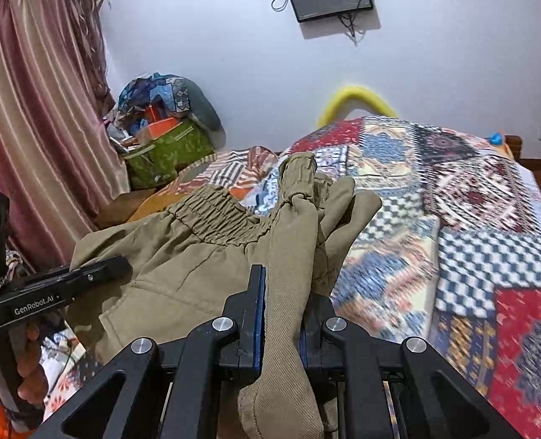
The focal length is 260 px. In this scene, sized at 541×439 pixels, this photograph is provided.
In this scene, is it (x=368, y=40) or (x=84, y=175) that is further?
(x=84, y=175)

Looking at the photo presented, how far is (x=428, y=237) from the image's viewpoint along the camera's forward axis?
0.31m

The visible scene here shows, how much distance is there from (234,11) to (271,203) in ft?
4.12

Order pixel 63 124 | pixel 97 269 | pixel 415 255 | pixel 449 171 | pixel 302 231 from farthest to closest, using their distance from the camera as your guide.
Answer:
pixel 63 124, pixel 449 171, pixel 415 255, pixel 97 269, pixel 302 231

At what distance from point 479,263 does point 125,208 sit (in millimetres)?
1302

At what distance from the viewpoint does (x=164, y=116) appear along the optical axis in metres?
1.44

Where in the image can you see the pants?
(181, 252)

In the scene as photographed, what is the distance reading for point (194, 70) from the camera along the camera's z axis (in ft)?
4.70

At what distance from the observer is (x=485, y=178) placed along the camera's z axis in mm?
360

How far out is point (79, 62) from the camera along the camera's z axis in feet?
3.94

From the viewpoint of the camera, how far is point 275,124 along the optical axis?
1.53 m

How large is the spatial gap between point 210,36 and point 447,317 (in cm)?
167.4

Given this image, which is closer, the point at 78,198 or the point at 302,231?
the point at 302,231

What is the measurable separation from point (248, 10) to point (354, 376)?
1578 millimetres

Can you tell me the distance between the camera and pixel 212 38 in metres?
1.25

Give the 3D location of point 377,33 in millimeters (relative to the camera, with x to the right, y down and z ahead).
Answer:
(529, -920, 967)

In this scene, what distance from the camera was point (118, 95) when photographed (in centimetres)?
163.2

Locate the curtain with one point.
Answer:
(20, 121)

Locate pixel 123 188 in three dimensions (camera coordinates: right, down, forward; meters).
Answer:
(-0.995, -0.199, 1.556)
